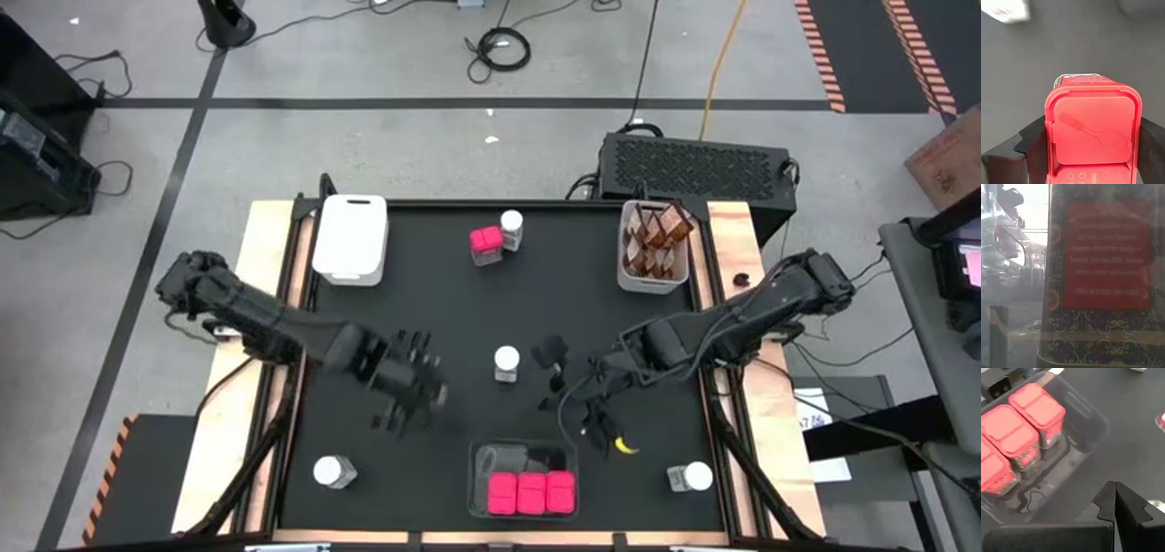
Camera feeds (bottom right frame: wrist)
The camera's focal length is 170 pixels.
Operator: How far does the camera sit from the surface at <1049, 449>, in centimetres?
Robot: 30.9
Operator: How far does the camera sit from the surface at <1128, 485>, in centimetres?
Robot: 31.1
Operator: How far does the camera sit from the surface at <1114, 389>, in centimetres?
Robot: 37.5
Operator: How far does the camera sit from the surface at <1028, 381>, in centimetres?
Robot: 25.3
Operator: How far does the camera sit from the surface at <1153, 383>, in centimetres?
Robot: 40.2
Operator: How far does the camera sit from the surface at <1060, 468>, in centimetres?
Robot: 30.2
